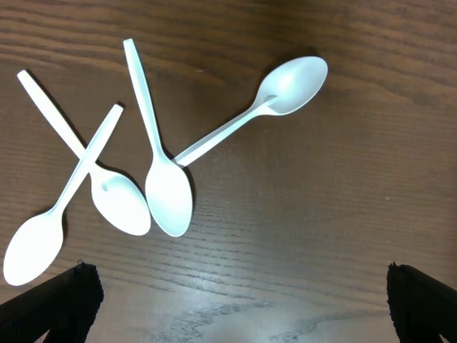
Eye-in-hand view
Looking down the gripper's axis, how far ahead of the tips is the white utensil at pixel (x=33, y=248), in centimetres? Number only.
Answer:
12.9
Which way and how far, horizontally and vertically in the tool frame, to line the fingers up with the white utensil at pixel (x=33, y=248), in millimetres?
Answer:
left 171, then down 97
